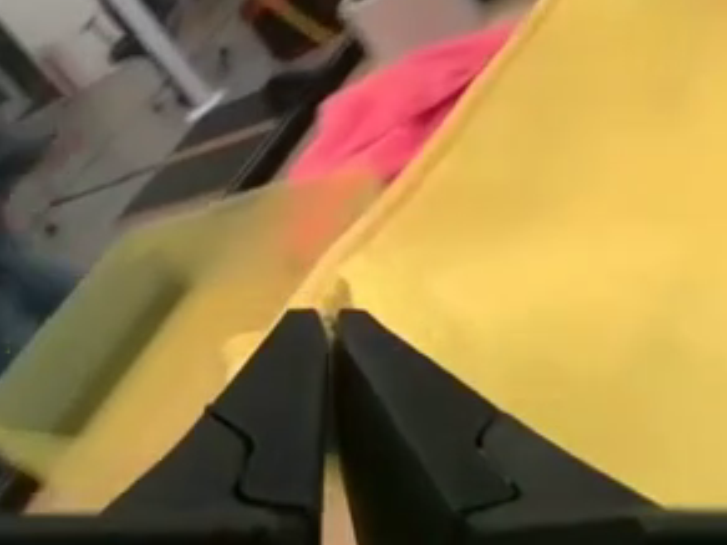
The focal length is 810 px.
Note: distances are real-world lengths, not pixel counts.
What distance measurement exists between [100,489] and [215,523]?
1.550ft

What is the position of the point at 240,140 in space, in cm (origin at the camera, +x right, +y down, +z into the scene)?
(-59.8, -63.4, 380.2)

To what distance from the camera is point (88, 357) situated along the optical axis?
0.56 m

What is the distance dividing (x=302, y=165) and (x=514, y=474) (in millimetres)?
590

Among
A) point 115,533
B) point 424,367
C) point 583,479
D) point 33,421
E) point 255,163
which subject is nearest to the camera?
point 115,533

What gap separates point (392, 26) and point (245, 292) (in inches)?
9.95

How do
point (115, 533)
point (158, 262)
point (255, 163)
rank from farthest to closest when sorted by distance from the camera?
point (255, 163), point (158, 262), point (115, 533)

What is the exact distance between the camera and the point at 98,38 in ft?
15.29

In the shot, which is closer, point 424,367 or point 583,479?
point 583,479

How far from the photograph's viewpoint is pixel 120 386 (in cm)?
55.6

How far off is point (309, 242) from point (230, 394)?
0.42m

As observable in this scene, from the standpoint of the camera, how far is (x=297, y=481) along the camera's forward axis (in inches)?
2.51

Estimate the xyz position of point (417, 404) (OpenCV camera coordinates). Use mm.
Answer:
(5, 12, 79)

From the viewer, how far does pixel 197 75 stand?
15.988ft

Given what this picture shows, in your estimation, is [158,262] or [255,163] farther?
[255,163]

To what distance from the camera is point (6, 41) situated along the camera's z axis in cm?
453.4

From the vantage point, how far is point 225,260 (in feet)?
1.84

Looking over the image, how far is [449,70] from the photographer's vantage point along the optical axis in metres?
0.56

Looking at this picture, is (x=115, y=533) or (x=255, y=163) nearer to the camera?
(x=115, y=533)

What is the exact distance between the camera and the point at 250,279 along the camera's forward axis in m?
0.56

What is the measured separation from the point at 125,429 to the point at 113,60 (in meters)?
4.66

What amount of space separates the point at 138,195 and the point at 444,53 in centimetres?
374.3

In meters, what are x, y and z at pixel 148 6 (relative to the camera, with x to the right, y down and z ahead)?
(-1.308, -1.616, 4.668)
